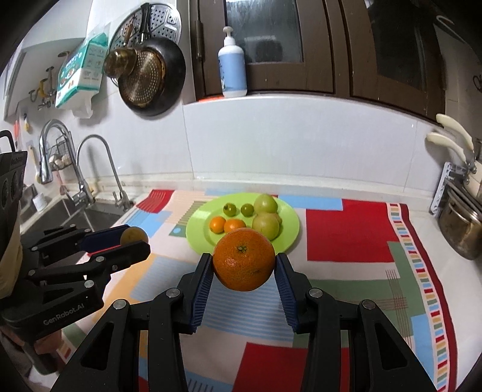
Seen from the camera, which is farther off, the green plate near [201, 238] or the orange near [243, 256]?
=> The green plate
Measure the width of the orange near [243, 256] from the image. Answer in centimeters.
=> 3.9 cm
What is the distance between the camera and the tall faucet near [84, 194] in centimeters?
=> 52.9 cm
